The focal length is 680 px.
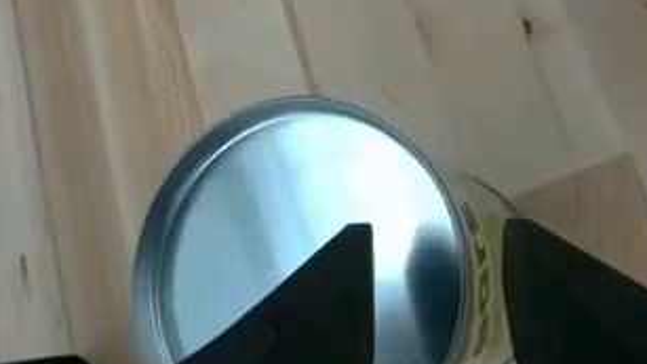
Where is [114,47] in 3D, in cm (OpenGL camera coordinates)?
(-8.4, 5.5, -28.1)

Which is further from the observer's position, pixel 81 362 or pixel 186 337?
pixel 81 362

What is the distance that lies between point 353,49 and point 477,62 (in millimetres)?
45

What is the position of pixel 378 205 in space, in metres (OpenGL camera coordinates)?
(0.010, -0.004, -0.120)

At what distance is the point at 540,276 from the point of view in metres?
0.086

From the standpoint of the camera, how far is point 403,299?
118mm

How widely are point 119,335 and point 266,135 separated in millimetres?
161

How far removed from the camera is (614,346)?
67mm

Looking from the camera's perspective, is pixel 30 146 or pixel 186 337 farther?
pixel 30 146

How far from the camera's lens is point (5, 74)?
1.001 feet

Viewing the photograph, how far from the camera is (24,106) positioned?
0.298m

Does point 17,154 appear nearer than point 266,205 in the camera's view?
No

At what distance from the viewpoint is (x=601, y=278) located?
0.269ft

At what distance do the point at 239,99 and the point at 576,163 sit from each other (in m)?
0.121

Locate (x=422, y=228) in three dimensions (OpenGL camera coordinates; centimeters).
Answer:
(1.7, -0.8, -11.7)

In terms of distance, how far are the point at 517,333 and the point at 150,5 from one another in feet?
0.735

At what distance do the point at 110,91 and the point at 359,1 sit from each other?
0.110 metres

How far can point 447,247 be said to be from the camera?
11.5 cm

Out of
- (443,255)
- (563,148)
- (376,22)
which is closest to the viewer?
(443,255)

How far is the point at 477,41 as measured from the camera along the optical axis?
0.217m

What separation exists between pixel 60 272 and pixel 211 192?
16.9 centimetres

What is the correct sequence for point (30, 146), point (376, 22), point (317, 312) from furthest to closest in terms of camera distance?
point (30, 146)
point (376, 22)
point (317, 312)

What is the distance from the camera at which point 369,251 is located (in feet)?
0.312
